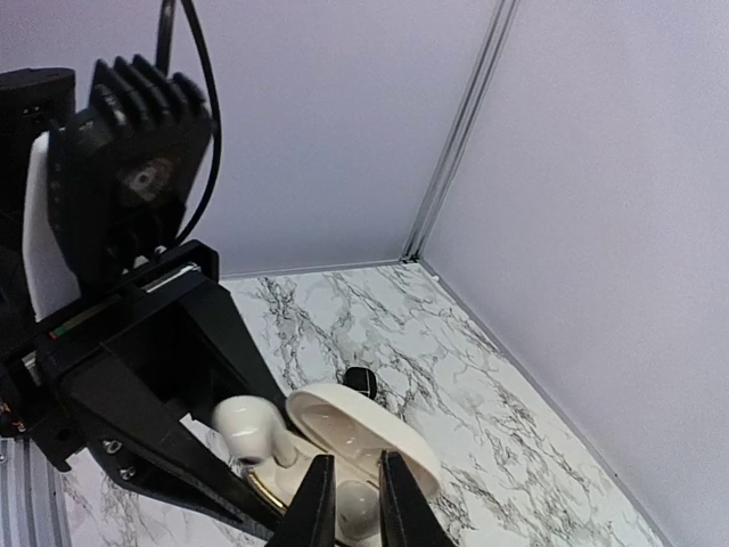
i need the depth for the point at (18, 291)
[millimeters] 127
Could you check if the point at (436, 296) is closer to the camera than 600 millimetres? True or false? False
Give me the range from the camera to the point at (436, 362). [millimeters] 617
